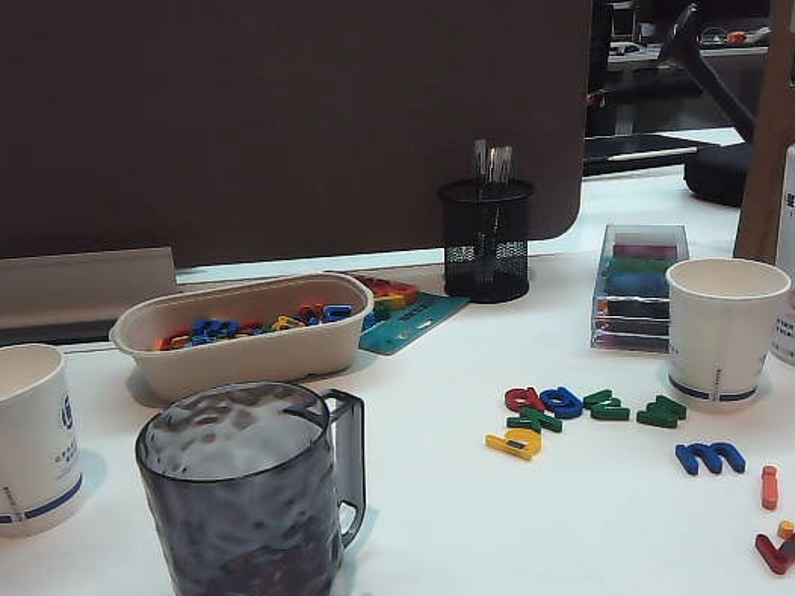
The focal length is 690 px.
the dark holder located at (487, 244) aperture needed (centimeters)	7.6
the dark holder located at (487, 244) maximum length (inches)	4.3
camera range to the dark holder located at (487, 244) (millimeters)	630
